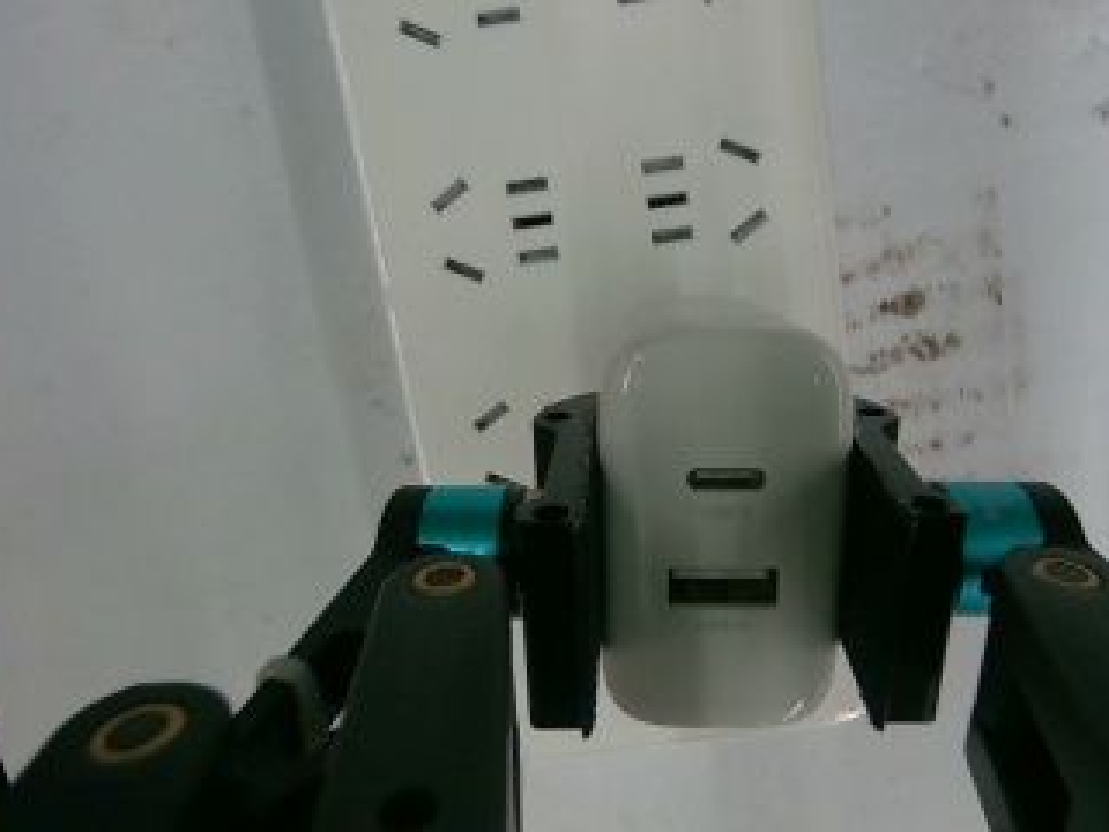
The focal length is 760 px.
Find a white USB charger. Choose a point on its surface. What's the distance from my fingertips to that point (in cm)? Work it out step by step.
Where the fingertips would meet: pixel (689, 459), depth ≈ 11.2 cm
White USB charger: pixel (722, 528), depth ≈ 9.2 cm
Ahead = object depth - fingertip depth = 9.2 - 11.2 = -2.0 cm
Right of the fingertips ≈ 0.2 cm
Down from the fingertips ≈ 0.7 cm
Distance = √(ahead² + right² + down²) = √((-2.0)² + 0.2² + 0.7²) = 2.1 cm
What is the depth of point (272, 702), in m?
0.064
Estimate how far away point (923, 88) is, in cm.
16.1
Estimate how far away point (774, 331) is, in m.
0.089
